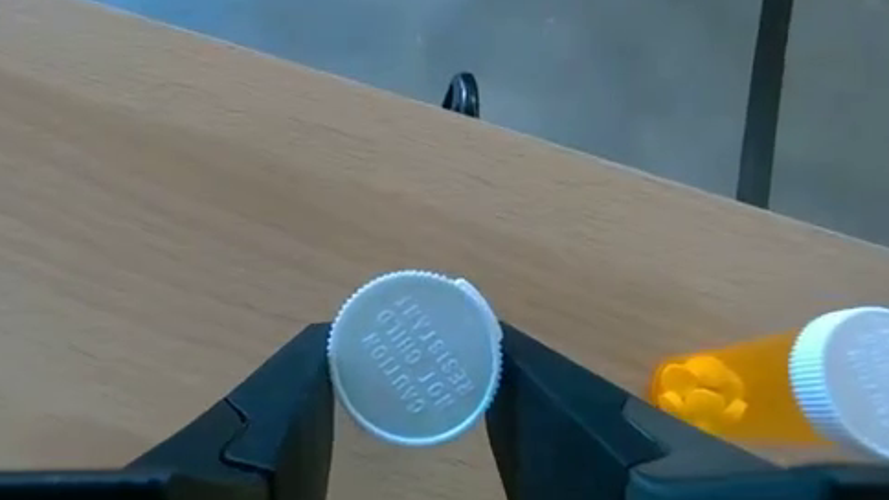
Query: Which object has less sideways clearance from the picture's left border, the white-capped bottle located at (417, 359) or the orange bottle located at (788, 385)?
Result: the white-capped bottle
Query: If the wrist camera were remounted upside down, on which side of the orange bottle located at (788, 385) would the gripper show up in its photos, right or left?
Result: right
